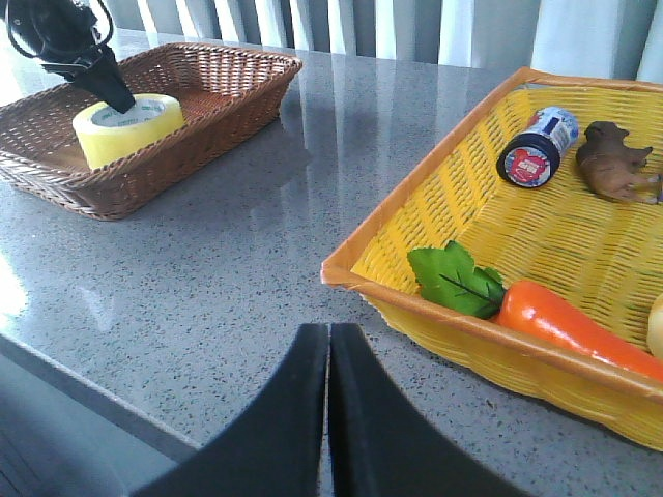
Find the distance between pixel [660, 253] and the camera. No need to be exact. Reply in plain English.
The depth of pixel [660, 253] is 39cm.
What's the length of the vector from pixel [202, 475] to the orange carrot at [570, 326]? No need to be exact. Reply in plain English.
Going straight from pixel [202, 475] to the orange carrot at [570, 326] covers 27cm.
Please report the distance between the lens and the orange carrot at [570, 326]. No need to be exact. Reply in plain English.
Looking through the camera, the orange carrot at [570, 326] is about 28cm away.
Checking: how far is pixel [550, 146] from my camera right now? No need to be exact. Reply in plain English.
The distance from the camera to pixel [550, 146] is 44cm.
depth from camera for pixel [266, 99]
No need to be exact. Reply in plain English.
The picture puts pixel [266, 99] at a depth of 62cm.
Find the distance between pixel [623, 212] and the camera. No need to be exact. Reply in plain English.
Along the camera's viewing axis, pixel [623, 212] is 44cm out.
